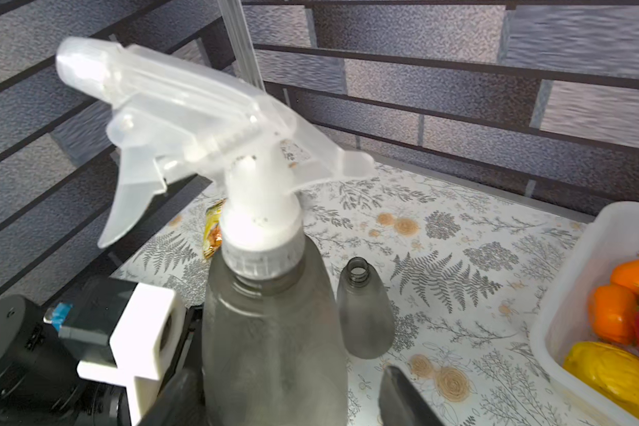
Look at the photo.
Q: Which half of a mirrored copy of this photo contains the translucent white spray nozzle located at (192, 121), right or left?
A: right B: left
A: A
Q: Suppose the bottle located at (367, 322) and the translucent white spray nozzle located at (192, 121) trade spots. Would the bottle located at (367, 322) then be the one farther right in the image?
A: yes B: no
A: B
